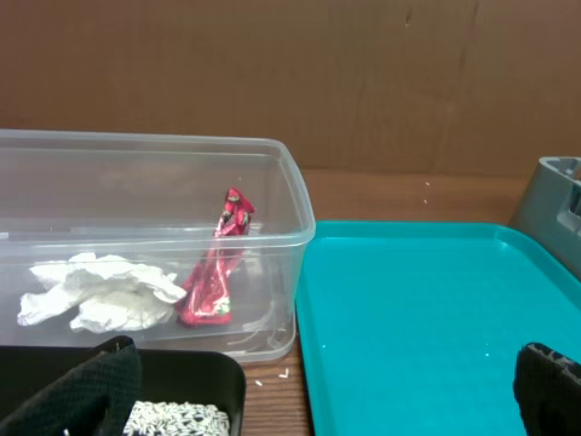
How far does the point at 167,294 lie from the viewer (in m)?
0.290

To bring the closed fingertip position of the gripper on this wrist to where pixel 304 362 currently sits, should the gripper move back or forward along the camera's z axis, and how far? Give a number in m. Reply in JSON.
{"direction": "forward", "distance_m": 0.188}

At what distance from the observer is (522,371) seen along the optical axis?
88mm

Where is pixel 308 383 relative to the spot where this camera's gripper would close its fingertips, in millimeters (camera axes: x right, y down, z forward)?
(4, 79, 173)

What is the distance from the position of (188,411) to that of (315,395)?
82mm

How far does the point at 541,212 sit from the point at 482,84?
238 millimetres

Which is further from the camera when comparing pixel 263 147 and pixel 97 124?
pixel 97 124

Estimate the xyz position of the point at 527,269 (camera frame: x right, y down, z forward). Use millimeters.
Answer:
(270, 59, 423)

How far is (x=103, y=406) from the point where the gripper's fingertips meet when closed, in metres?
0.049

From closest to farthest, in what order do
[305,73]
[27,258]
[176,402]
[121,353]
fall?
[121,353] → [27,258] → [176,402] → [305,73]

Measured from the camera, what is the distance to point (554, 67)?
1.871 ft

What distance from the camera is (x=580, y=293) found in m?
0.376

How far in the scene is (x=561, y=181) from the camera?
422mm

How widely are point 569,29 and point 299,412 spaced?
2.115 feet

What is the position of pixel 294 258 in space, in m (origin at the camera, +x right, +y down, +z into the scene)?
(0.004, 0.028, 0.271)

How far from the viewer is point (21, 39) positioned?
52.6 cm

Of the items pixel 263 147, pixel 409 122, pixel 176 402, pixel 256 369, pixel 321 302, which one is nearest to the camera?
pixel 176 402

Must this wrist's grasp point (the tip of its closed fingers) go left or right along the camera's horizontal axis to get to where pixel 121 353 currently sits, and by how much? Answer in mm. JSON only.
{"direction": "left", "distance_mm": 46}

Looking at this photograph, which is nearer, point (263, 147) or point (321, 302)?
point (321, 302)

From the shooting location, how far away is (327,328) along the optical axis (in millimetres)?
331

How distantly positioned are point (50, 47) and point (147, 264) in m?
0.415

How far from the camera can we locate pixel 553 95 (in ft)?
1.944

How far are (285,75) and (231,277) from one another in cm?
37.0

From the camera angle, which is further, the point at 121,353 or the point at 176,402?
the point at 176,402

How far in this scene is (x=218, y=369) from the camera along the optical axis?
9.80 inches

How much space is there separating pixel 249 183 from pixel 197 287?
15.7 centimetres

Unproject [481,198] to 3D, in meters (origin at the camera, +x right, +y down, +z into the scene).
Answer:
(0.298, -0.031, 0.586)
